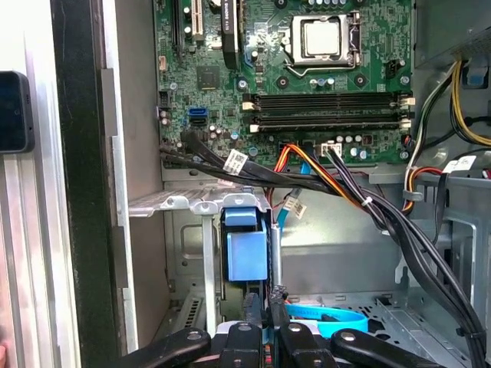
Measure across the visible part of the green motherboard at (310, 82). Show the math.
Actual size ≈ 24.2 cm
Opposite edges: (158, 82), (410, 82)
Size in pixels = 410 − 158 = 252 px
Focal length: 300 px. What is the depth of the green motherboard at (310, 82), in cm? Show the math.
Distance from the camera = focal length × actual size ÷ size in pixels = 300 × 24.2 ÷ 252 = 28.8 cm
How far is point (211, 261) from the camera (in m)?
0.165
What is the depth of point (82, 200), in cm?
14.2
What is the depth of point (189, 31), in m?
0.278
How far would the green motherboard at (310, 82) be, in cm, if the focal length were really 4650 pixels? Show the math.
Distance from the camera = focal length × actual size ÷ size in pixels = 4650 × 24.2 ÷ 252 = 446.5 cm
